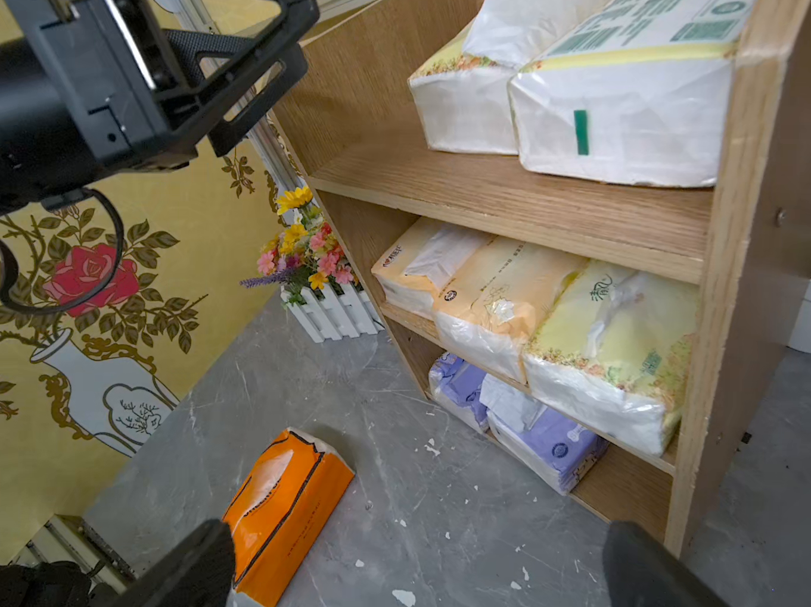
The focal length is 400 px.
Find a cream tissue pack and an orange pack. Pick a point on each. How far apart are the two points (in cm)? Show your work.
Cream tissue pack: pixel (620, 100), depth ≈ 16.3 cm
Orange pack: pixel (286, 500), depth ≈ 43.0 cm
Difference across the image ≈ 34.6 cm
Depth difference = 43.0 − 16.3 = 26.7 cm
Total distance = √(difference across the image² + depth difference²) = √(34.6² + 26.7²) = 43.7 cm
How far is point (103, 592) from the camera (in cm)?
50.0
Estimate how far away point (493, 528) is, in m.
0.415
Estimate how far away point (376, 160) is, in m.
0.322
